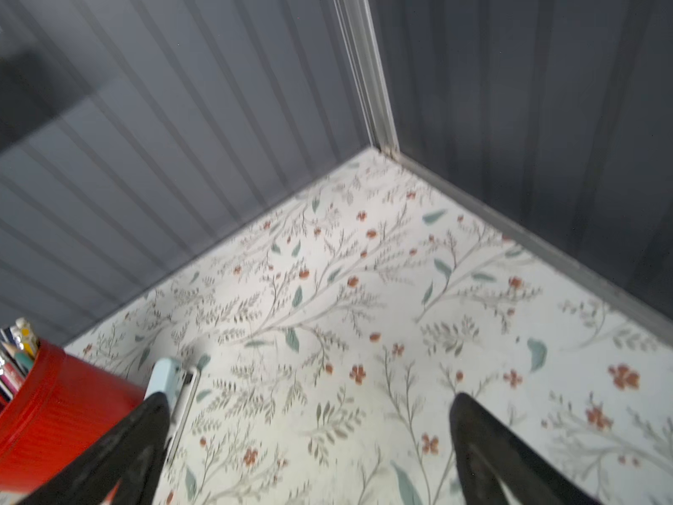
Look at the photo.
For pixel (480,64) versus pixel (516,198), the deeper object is pixel (516,198).
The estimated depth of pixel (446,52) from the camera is 0.33 m.
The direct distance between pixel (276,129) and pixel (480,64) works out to 0.31 m.
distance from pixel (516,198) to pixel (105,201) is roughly 0.59 m
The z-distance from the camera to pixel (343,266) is 0.38 m.
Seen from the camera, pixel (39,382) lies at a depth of 0.22 m.
